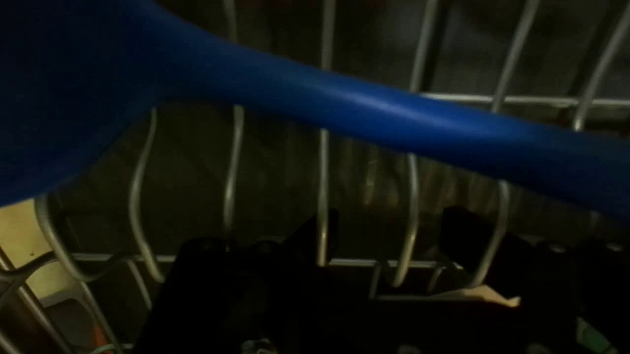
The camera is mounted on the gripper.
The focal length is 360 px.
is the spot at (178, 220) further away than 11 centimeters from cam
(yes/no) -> Yes
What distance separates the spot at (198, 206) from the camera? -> Maybe 18.8 centimeters.
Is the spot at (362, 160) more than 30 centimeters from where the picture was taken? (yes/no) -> No
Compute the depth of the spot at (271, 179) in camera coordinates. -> Looks like 18.0 centimeters.
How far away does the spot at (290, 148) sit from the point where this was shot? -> About 17.4 centimeters from the camera.
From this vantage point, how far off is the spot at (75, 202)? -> 18.7 centimeters from the camera.
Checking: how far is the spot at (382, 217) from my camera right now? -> It's roughly 18.9 centimeters from the lens.
